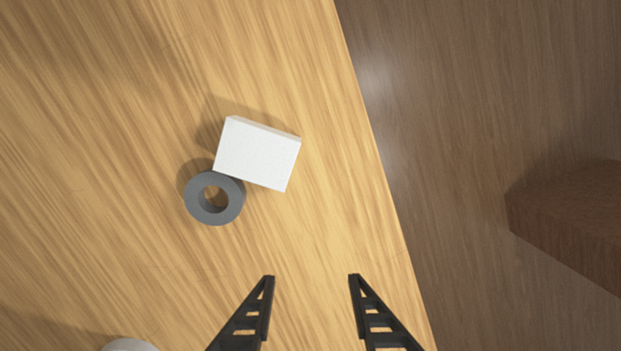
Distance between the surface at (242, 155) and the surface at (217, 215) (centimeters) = 8.0
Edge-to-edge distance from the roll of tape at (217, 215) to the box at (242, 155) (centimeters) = 0.7
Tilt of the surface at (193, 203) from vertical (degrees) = 90
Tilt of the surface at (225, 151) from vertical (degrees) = 90
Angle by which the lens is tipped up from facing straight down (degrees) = 16
